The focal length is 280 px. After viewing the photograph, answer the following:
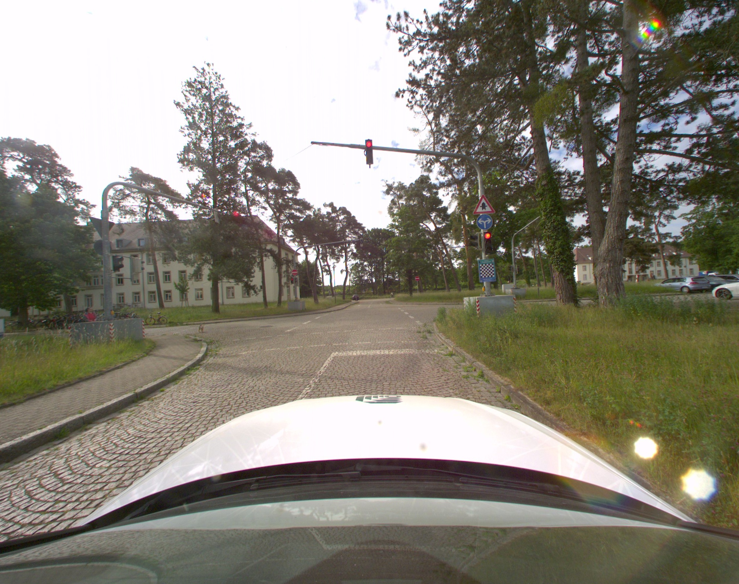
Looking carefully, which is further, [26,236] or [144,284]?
[144,284]

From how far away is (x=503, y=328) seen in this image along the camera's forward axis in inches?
256

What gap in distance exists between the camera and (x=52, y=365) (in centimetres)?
591

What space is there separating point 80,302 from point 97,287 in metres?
4.42

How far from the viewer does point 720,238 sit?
71.4 meters

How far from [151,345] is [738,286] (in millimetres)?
28884

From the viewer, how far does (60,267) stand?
75.2ft

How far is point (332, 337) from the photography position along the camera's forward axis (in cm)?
989

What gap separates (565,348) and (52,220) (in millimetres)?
35319

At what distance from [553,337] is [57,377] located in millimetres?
10544

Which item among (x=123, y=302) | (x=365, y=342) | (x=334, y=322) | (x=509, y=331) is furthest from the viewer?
(x=123, y=302)

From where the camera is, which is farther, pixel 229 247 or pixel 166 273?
pixel 166 273

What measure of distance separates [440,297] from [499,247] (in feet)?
55.7

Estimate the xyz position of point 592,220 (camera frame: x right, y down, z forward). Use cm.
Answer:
(826, -260, 1048)

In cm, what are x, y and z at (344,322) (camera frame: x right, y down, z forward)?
(-167, 171, 1516)

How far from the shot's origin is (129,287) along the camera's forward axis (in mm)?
51360

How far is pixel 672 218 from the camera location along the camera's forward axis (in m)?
65.5

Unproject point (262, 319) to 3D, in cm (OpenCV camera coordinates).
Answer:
(-904, 233, 2226)

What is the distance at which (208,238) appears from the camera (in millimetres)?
22954

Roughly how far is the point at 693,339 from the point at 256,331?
1450 centimetres

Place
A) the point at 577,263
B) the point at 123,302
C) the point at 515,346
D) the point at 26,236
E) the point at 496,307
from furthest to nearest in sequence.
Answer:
the point at 123,302, the point at 26,236, the point at 577,263, the point at 496,307, the point at 515,346

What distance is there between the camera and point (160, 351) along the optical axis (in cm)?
914

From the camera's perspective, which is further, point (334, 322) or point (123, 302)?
point (123, 302)
